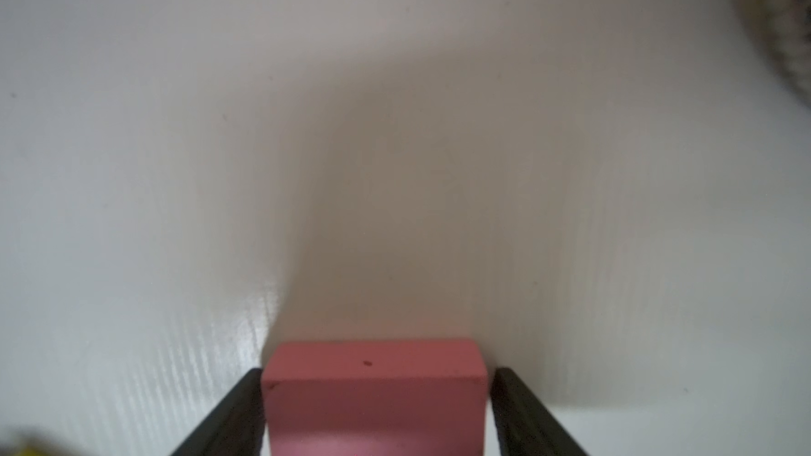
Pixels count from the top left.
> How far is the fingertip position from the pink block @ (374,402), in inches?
Around 0.6 in to the pink block @ (374,402).
